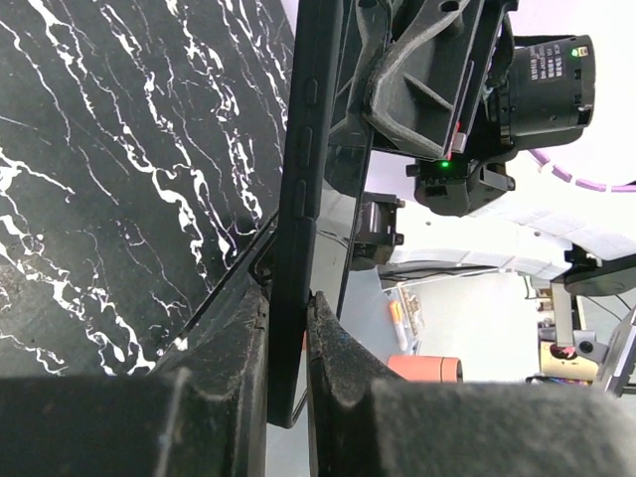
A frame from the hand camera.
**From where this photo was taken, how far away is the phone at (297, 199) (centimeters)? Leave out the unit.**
11.8

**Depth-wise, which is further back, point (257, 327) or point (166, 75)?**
point (166, 75)

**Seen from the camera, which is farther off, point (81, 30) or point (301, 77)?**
point (81, 30)

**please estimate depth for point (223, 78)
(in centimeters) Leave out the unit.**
49.2

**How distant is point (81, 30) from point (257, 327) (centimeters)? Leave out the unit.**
34.7

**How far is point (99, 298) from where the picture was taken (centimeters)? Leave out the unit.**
32.4

